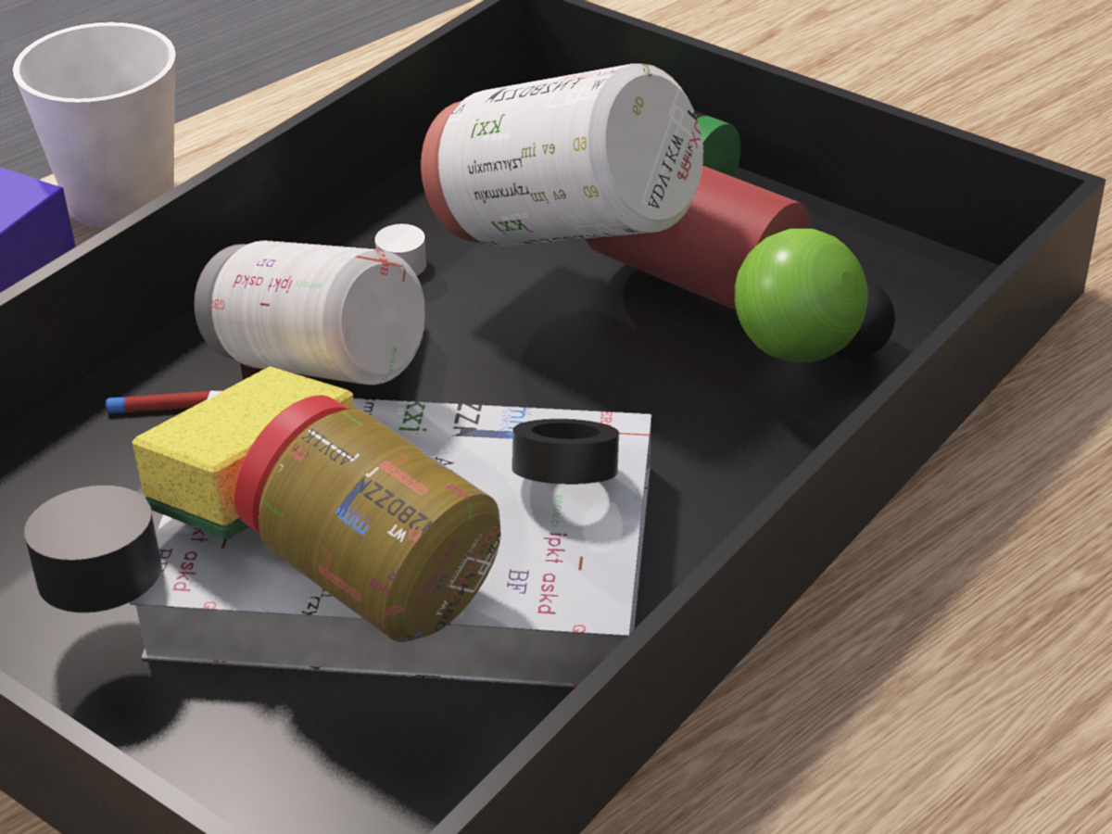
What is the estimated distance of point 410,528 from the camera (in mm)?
783

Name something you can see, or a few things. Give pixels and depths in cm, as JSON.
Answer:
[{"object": "cap", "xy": [404, 245], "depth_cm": 109.1}]

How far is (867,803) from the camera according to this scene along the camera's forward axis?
0.807 metres

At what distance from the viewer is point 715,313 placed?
3.506 feet

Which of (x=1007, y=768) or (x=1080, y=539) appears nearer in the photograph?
(x=1007, y=768)

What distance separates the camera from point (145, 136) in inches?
43.77

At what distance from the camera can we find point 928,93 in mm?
1255

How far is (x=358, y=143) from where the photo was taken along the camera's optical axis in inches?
45.04

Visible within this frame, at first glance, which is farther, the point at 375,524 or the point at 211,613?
the point at 211,613

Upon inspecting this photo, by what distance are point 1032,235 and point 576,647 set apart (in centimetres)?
34.2

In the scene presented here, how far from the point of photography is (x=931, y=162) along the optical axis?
1092 millimetres

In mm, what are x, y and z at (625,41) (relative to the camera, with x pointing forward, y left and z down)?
(1188, -42, -231)

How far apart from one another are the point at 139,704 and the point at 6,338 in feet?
0.743

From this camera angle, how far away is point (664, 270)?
1.043 meters

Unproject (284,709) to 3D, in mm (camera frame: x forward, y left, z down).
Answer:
(849, 119, 128)

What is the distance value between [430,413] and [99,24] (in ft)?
1.211

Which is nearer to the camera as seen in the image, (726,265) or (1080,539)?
(1080,539)

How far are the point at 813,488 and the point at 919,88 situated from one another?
1.588ft
